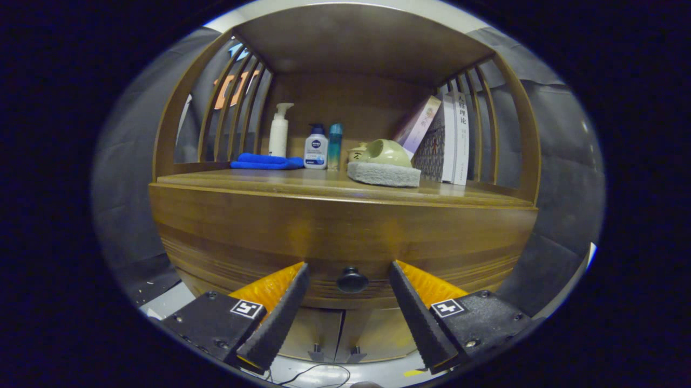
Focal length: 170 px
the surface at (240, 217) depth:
13 centimeters.
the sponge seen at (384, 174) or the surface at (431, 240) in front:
The surface at (431, 240).
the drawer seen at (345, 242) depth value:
14 centimeters.
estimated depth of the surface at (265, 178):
18 centimeters.
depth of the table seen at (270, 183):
14 centimeters.
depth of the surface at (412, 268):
13 centimeters.
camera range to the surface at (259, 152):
45 centimeters.
